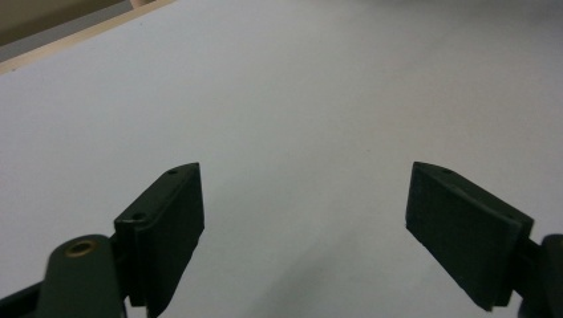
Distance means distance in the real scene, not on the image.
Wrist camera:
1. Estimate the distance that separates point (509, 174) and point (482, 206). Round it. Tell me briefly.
I'd say 6 inches.
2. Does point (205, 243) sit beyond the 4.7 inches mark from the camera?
Yes
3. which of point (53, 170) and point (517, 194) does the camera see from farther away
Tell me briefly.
My answer is point (53, 170).
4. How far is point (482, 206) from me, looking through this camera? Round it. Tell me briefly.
It's 3 inches away.
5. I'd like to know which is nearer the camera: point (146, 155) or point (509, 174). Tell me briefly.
That would be point (509, 174).
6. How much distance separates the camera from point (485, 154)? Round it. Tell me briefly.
I'd say 7 inches.
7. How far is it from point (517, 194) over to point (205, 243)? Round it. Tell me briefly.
Straight line: 7 inches.
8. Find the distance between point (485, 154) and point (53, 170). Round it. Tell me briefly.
Estimated: 12 inches.
